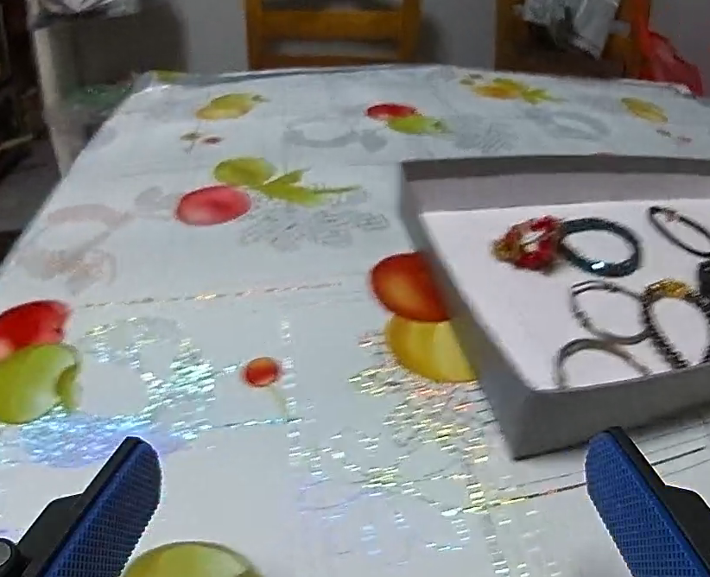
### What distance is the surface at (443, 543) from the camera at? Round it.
~16 centimetres

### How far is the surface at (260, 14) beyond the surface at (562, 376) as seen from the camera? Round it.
~91 centimetres

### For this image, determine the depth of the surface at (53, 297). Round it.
~26 centimetres

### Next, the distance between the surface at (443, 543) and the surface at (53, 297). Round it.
~24 centimetres

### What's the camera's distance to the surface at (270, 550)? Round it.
~16 centimetres

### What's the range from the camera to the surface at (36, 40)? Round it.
~114 centimetres

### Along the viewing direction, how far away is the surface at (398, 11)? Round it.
~113 centimetres

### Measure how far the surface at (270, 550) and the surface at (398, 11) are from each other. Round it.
~123 centimetres

